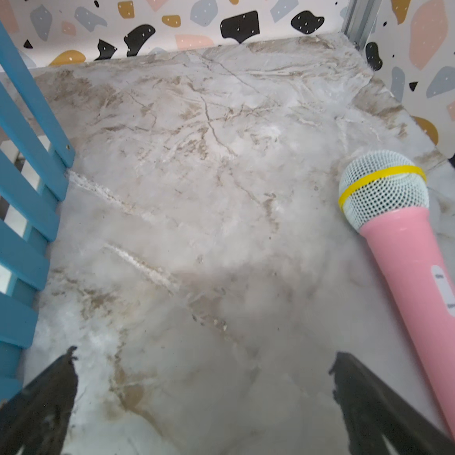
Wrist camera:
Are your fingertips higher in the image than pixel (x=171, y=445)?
Yes.
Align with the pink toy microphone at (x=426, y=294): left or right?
Right.
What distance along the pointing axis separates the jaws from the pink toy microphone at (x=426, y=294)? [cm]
Roughly 5 cm.
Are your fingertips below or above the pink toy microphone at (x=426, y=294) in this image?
Below.
